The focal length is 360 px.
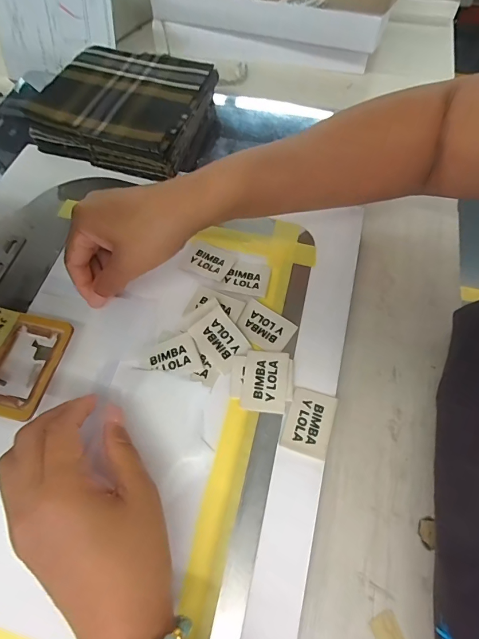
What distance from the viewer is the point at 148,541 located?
0.205 meters

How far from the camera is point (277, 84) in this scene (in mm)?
500

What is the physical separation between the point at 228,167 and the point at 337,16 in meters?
0.320

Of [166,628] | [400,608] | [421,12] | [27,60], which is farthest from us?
[421,12]

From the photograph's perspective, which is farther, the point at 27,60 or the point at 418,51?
the point at 418,51

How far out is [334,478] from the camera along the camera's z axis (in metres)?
0.276

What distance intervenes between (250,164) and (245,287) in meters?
0.104

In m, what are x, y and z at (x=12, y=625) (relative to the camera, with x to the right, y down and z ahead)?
(-0.141, 0.190, 0.227)

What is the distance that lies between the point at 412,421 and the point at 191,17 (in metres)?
0.566

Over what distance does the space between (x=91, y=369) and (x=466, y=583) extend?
279 millimetres

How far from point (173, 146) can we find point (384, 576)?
40.7 cm

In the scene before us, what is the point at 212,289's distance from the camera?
32.8 cm

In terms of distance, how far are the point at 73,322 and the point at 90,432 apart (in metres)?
0.112

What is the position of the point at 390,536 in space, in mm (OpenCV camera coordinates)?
(107, 154, 258)

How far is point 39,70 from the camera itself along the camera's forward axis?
1.661ft

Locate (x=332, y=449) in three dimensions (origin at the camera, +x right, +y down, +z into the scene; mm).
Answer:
(72, 102, 285)

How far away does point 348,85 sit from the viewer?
49.3 cm

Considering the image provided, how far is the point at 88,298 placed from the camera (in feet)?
1.001

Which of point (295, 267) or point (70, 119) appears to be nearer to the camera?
point (295, 267)

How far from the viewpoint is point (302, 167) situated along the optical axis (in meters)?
0.282

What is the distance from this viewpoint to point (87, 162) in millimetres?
413

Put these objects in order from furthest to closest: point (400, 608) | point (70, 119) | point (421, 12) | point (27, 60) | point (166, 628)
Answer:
point (421, 12), point (27, 60), point (70, 119), point (400, 608), point (166, 628)

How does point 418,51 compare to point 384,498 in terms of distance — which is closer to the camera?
point 384,498
